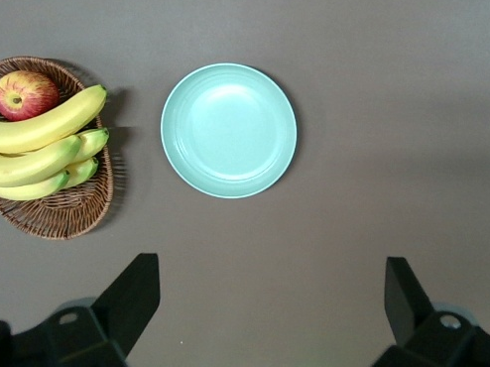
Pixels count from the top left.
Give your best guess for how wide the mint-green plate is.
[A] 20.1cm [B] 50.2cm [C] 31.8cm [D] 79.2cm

[A] 20.1cm

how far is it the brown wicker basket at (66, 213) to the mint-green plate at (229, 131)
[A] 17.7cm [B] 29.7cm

[B] 29.7cm

